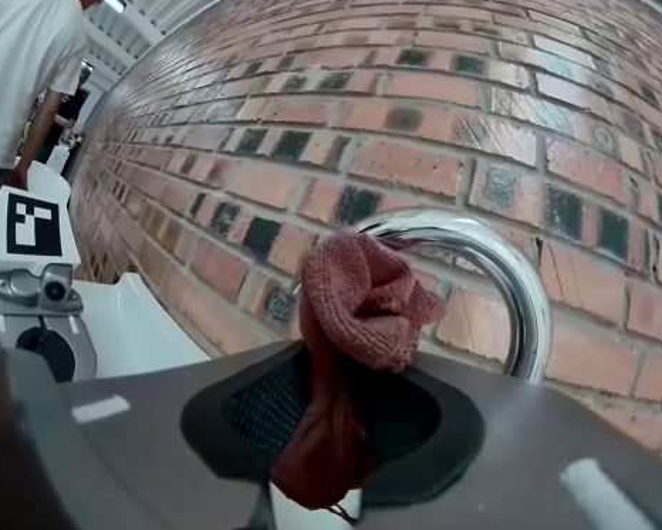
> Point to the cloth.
column 351, row 303
